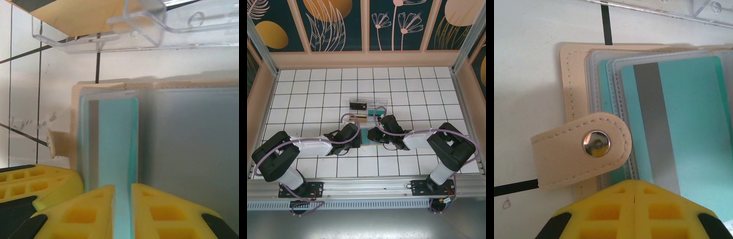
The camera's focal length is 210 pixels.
Measure the sideways offset of the teal credit card located at (x=689, y=135) from the jaws. Report lengths in cm. No need to be exact. Answer in a sentence.
Answer: Centering the tool tip on the teal credit card located at (x=689, y=135) calls for a sideways translation of 3 centimeters right.
Give me the fingertip distance to the card holder located at (x=575, y=67). Report lengths in cm. No need to be exact. Reply in plain English.
Answer: Straight-line range from the fingertips to the card holder located at (x=575, y=67): 6 centimeters.
